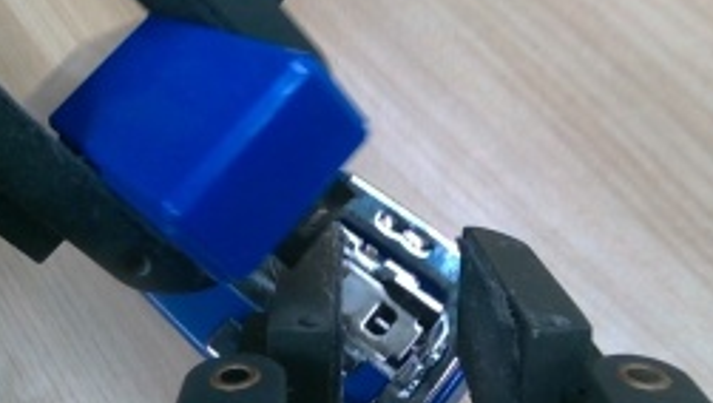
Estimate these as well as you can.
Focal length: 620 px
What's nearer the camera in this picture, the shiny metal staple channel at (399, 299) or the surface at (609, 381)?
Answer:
surface at (609, 381)
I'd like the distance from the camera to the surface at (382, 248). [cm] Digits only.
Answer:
14.0
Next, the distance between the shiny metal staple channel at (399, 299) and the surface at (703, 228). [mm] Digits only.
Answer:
78
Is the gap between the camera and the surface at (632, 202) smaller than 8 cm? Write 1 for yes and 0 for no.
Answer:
0
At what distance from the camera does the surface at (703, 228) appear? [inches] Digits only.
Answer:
5.9
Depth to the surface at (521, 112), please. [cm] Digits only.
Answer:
16.9
